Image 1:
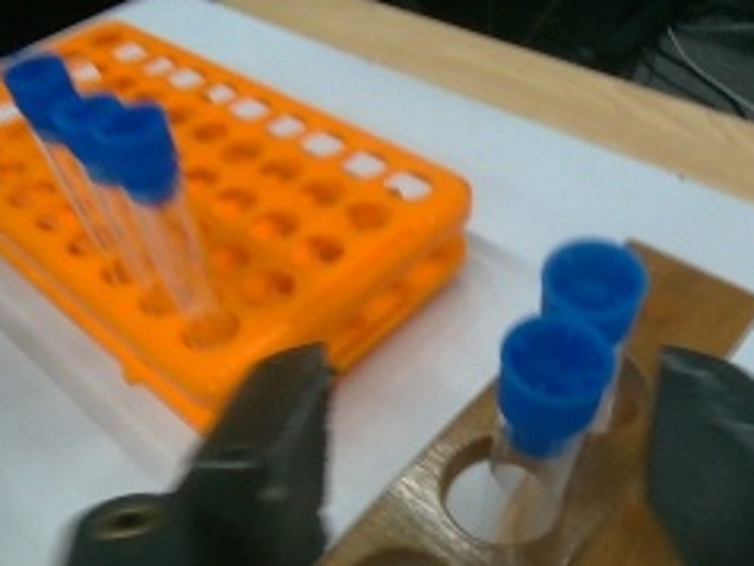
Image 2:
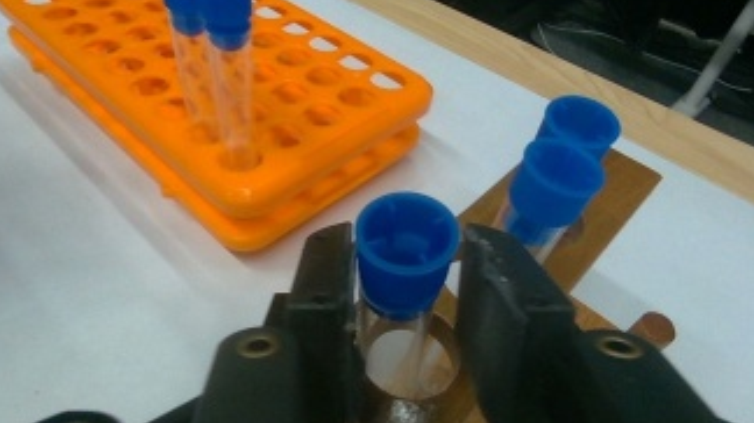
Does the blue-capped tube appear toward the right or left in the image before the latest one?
Left

